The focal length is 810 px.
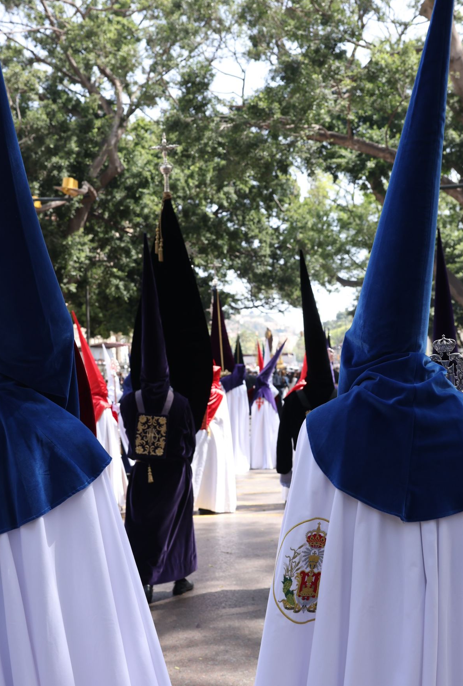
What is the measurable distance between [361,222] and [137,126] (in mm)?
8872

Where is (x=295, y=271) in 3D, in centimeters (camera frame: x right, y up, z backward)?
(225, 252, -2851)

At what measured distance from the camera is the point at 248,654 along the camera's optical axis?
5.03 meters

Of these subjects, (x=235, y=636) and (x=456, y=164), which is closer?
(x=235, y=636)

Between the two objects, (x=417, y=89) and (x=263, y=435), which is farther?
(x=263, y=435)

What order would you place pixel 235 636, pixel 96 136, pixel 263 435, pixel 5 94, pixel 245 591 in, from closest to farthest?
pixel 5 94 → pixel 235 636 → pixel 245 591 → pixel 263 435 → pixel 96 136

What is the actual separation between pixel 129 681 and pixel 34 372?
0.99 metres

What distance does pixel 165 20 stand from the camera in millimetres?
24078

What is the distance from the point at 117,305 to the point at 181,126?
10.2 metres

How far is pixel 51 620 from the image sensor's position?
2.32 metres

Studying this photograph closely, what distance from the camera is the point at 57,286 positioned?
249 centimetres

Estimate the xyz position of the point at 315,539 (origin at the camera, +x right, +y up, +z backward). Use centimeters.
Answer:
(27, -64, -261)

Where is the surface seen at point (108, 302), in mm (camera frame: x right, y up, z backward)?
(-4317, 1435, -28407)

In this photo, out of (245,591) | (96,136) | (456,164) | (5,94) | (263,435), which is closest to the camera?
(5,94)

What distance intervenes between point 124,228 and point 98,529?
2607cm

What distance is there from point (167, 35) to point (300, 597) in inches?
866

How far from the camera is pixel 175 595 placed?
6.47 m

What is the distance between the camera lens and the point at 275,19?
58.0 ft

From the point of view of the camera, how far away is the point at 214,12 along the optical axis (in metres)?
21.0

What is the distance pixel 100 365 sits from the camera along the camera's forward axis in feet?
69.8

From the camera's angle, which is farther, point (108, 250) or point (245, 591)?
point (108, 250)

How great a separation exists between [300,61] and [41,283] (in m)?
15.9

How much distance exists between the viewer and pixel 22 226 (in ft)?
7.89
